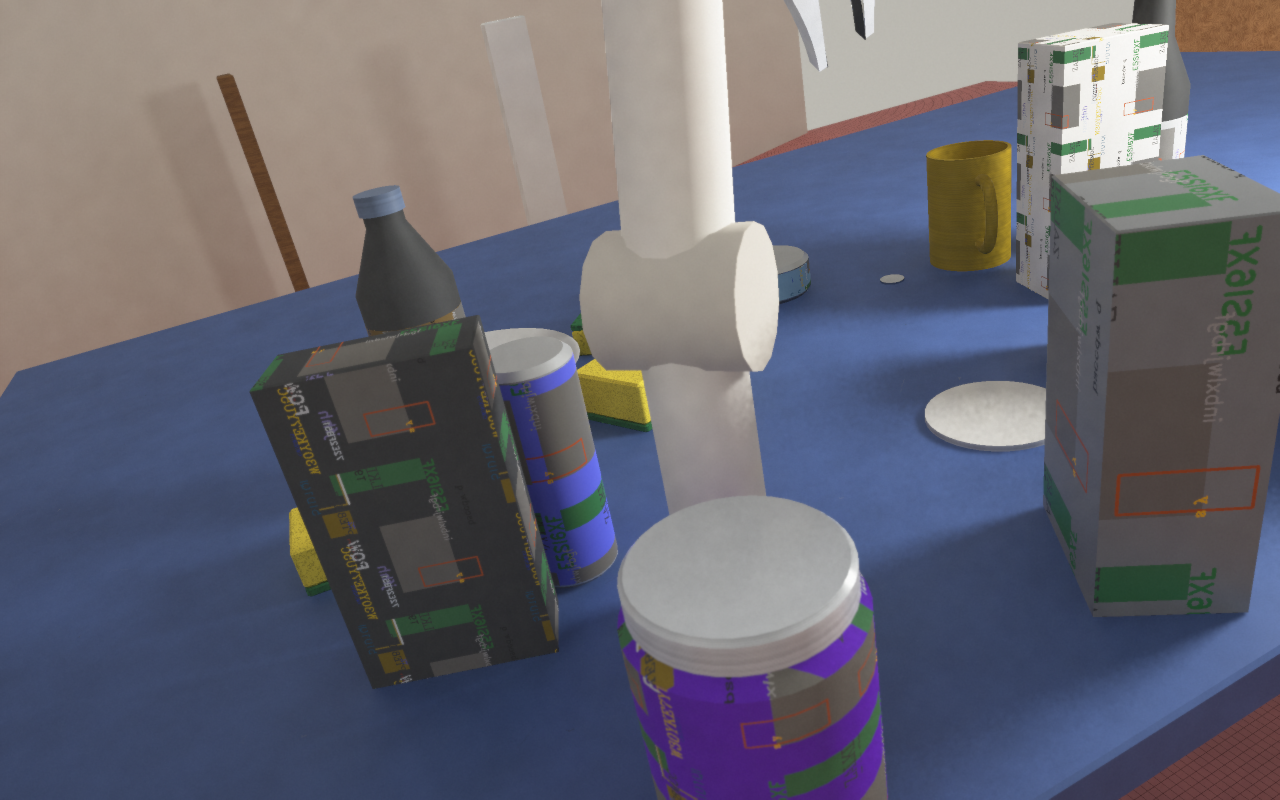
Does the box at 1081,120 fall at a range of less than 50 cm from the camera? No.
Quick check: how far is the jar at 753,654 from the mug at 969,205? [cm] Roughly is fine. Estimated: 64 cm.
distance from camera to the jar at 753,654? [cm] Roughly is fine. 25 cm.
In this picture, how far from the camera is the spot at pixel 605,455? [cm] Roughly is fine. The depth is 62 cm.
